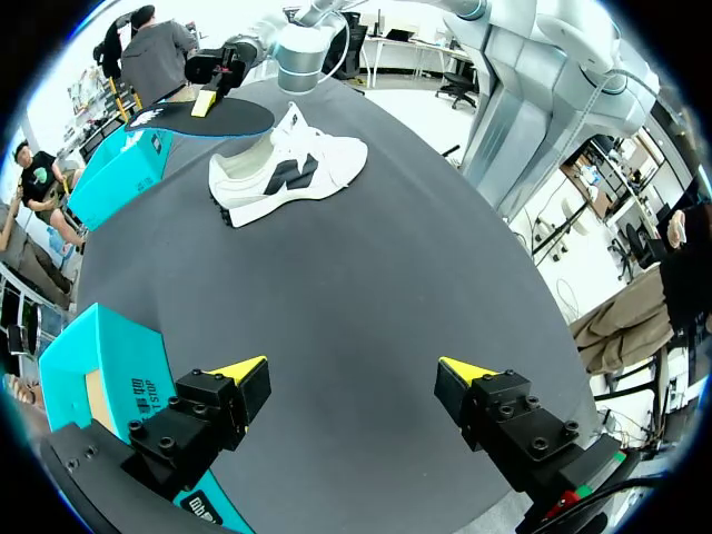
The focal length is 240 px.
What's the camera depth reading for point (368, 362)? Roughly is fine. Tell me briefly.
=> About 28 cm.
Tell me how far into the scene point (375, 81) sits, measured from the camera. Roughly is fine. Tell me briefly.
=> Around 250 cm.
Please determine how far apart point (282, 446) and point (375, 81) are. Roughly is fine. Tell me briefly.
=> approx 372 cm
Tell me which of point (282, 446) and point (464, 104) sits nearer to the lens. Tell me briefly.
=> Point (282, 446), I think.
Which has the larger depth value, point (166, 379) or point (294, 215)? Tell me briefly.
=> The farther one is point (294, 215).
